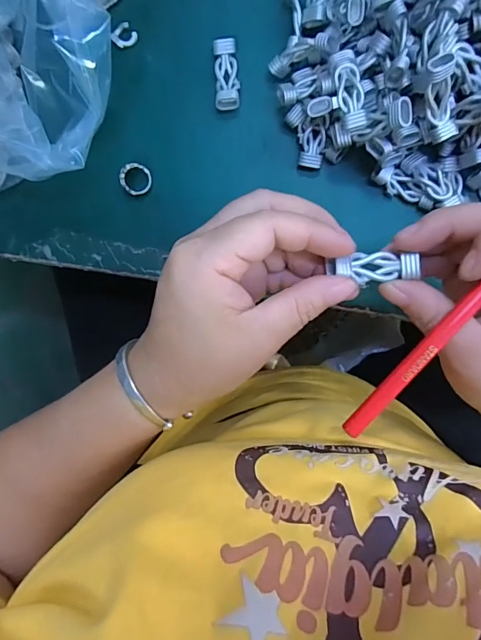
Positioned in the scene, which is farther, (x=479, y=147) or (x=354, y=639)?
(x=479, y=147)

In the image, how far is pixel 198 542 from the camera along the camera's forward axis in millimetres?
156

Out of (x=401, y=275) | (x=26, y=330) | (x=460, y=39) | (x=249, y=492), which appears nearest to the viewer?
(x=249, y=492)

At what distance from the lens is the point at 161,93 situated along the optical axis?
28.8 cm

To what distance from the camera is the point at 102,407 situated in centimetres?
20.8

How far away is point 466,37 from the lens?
229 millimetres

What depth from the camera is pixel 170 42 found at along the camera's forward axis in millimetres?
286

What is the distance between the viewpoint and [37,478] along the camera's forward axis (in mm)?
215

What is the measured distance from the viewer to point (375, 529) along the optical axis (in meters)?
0.18

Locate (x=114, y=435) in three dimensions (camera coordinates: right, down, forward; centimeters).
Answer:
(-6.1, 5.7, 20.7)

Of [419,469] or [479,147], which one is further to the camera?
[479,147]

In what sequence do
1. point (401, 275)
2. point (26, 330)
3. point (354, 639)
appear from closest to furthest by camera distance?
point (354, 639) → point (401, 275) → point (26, 330)

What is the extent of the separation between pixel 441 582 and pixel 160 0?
0.36 metres

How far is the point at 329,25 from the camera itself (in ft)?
0.89

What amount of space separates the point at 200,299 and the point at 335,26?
0.22 m

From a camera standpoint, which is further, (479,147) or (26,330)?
(26,330)

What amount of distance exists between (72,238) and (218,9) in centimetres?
18.4

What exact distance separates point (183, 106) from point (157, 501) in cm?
24.8

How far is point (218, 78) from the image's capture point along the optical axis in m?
0.28

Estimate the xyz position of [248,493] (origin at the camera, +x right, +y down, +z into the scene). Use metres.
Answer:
(0.003, 0.073, 0.178)

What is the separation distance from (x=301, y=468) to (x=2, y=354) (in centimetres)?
104.3

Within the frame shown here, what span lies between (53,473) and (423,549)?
17.4 cm

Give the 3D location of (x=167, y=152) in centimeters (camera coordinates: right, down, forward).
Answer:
(-5.0, -11.4, 28.9)
